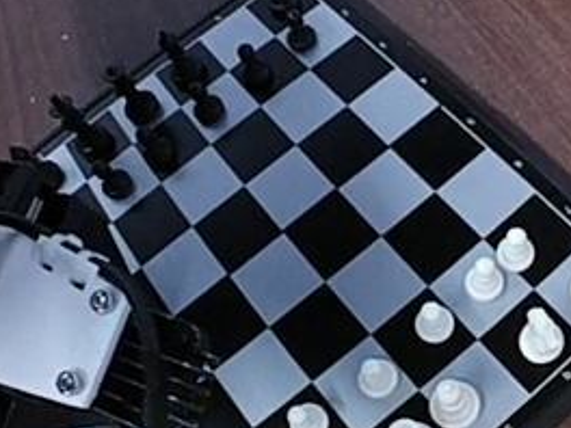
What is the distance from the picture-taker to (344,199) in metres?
0.332

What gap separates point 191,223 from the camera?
349 millimetres

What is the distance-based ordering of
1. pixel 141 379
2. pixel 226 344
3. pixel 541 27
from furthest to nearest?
pixel 541 27 → pixel 226 344 → pixel 141 379

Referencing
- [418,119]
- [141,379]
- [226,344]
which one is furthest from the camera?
[418,119]

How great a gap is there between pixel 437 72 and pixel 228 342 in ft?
0.534

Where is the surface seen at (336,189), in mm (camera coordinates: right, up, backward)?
(23, 11, -336)

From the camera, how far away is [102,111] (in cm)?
39.7

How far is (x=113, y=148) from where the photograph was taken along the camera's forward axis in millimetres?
383

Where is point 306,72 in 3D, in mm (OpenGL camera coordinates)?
(10, 72, -369)

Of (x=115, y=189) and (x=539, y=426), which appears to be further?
(x=115, y=189)

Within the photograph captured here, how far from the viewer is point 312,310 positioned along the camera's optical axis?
31.4 centimetres

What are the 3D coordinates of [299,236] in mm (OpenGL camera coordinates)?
(6, -10, -330)

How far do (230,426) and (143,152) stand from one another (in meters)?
0.149

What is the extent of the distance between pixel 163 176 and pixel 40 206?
4.48 inches

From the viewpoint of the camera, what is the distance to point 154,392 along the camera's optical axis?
0.193 m

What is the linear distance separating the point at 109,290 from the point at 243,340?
0.404 ft

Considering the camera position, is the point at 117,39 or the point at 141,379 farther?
the point at 117,39

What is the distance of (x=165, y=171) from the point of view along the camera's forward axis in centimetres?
36.5

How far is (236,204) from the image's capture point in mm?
347

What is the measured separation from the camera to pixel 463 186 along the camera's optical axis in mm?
319

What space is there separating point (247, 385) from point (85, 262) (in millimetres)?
122

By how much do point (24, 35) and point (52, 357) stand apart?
12.99 inches
